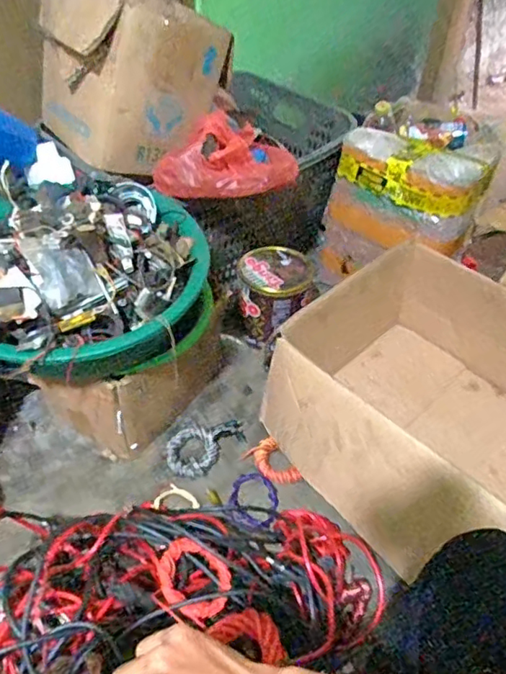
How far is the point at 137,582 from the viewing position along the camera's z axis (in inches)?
26.47

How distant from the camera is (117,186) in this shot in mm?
853

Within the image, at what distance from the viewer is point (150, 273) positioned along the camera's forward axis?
71.8 centimetres

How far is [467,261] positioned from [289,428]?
2.347ft

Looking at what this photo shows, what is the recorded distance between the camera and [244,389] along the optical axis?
40.19 inches

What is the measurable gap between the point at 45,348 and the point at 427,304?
0.740 m

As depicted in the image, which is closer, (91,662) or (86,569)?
(91,662)

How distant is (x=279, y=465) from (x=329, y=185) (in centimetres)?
58.5

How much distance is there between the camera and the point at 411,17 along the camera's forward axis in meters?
1.378

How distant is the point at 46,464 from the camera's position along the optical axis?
895mm

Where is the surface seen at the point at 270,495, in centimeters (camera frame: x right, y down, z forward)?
(2.8, 25.3, 86.5)

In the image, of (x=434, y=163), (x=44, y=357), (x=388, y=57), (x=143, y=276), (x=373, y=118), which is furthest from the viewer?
(x=388, y=57)

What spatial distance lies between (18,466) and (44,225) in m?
0.435

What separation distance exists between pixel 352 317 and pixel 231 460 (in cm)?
37.8

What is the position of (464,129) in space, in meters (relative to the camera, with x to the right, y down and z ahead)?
(0.426, -0.417, 1.091)

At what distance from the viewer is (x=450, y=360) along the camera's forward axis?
1.044 metres

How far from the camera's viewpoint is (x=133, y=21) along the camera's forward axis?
79.2 centimetres

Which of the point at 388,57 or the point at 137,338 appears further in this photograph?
the point at 388,57

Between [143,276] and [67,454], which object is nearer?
[143,276]

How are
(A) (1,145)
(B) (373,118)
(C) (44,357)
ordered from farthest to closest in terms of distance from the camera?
(B) (373,118) > (A) (1,145) > (C) (44,357)

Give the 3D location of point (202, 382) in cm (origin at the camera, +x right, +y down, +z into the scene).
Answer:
(-9.4, 8.4, 100.7)

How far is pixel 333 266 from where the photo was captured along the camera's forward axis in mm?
1175

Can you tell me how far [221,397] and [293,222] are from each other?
405 millimetres
